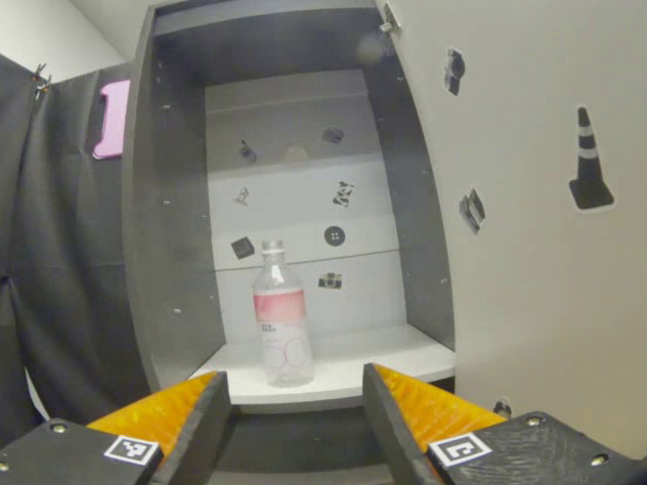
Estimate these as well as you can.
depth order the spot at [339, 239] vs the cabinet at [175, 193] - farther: the spot at [339, 239]
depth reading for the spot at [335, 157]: 67.1 cm
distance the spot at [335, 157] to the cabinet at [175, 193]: 34.9 cm
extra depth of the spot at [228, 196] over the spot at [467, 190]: 36.3 cm
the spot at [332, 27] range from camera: 44.8 cm
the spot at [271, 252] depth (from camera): 39.2 cm
